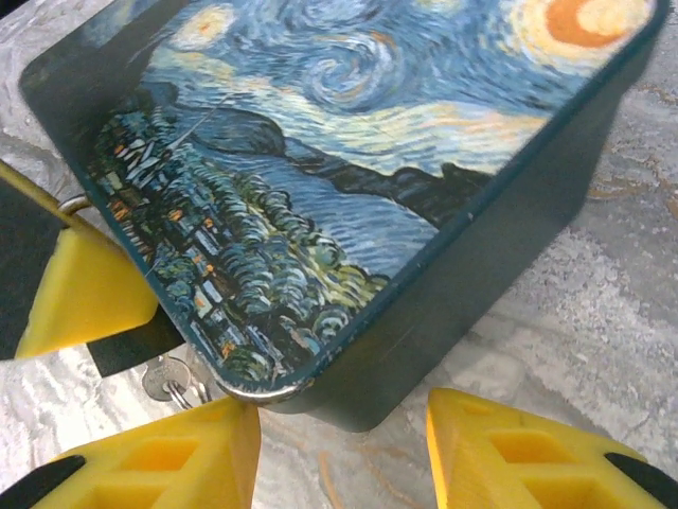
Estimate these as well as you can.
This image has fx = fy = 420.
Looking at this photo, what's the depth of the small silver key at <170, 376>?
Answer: 17.4cm
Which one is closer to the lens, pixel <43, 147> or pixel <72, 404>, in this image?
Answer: pixel <72, 404>
